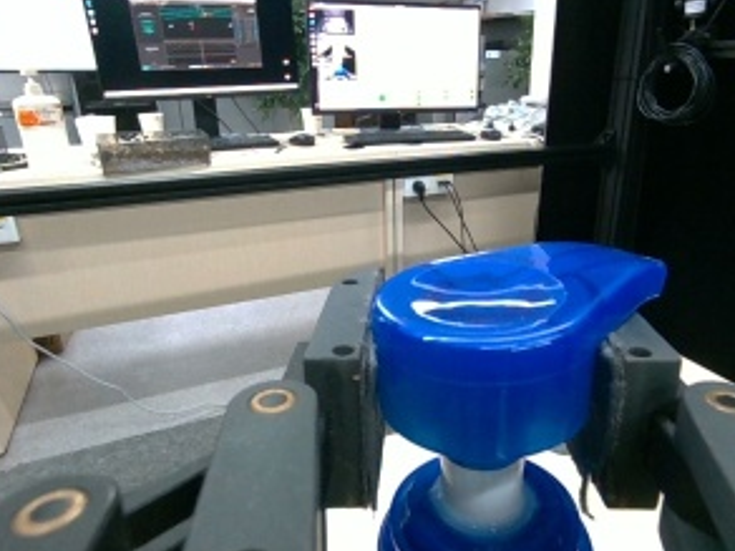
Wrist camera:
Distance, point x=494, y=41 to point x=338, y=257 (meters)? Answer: 4.30
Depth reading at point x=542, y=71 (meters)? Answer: 2.44
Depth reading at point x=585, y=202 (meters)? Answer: 1.43
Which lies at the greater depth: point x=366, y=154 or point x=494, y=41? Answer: point x=494, y=41
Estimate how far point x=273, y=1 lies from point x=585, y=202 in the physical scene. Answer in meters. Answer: 1.15
